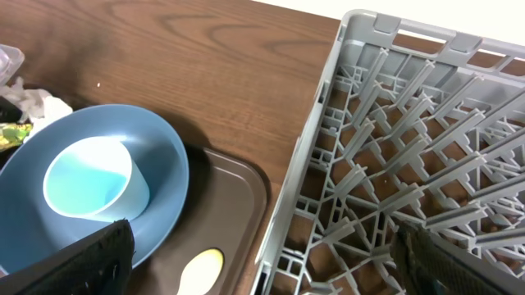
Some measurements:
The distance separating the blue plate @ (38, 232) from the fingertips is 31.3 centimeters.
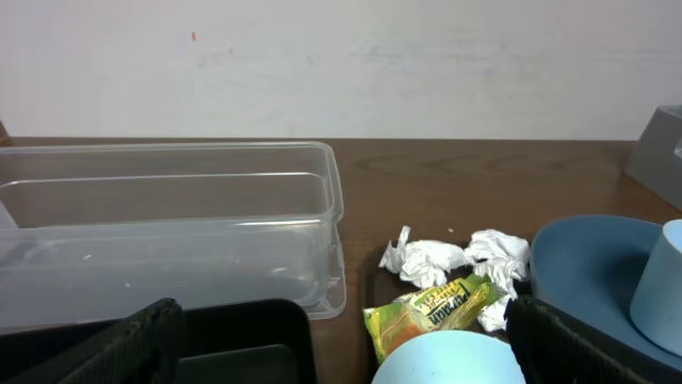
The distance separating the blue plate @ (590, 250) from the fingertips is 34.7 centimeters.
